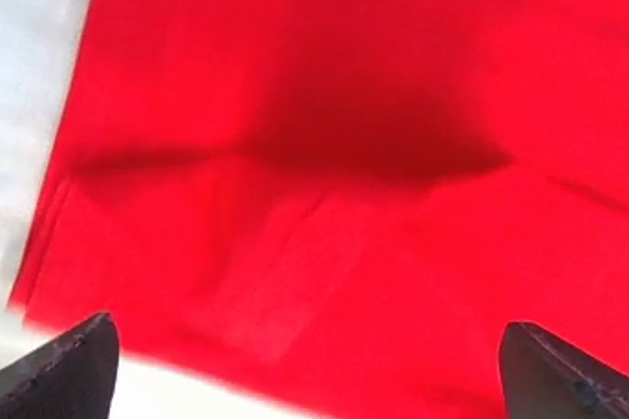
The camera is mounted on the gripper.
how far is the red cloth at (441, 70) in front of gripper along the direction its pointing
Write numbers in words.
Ten centimetres.
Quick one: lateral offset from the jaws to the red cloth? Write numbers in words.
Right by four centimetres.
